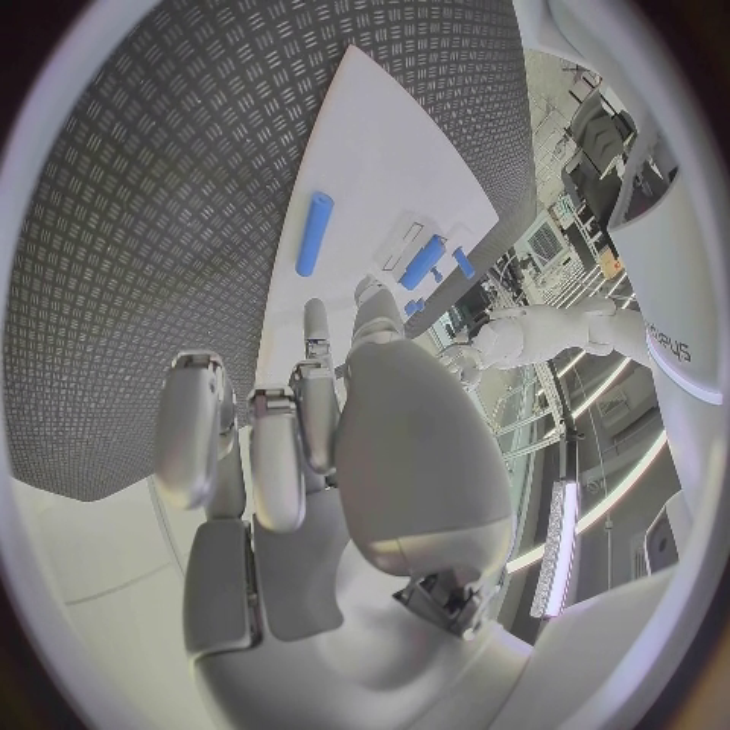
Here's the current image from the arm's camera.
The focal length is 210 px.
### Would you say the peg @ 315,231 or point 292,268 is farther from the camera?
point 292,268

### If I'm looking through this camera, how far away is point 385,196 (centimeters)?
14.4 cm

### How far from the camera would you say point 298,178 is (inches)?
3.9 in

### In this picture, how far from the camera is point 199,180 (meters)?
0.067 m

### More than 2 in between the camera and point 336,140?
yes

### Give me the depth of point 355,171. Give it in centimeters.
11.3 cm

